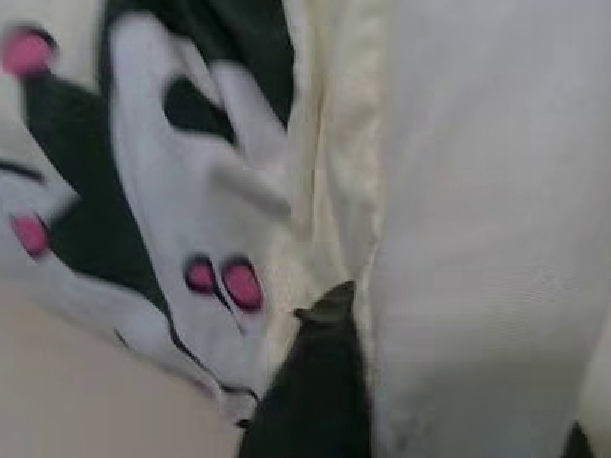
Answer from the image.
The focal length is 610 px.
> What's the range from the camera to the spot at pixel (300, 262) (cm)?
approximately 12.0 cm
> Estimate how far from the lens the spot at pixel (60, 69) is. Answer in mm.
approximately 132 mm
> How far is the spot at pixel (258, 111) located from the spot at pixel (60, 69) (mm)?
approximately 48 mm
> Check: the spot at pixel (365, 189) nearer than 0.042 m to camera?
no
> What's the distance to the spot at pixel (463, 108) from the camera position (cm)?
approximately 6.1 cm
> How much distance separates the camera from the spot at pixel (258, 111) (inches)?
approximately 4.6 in
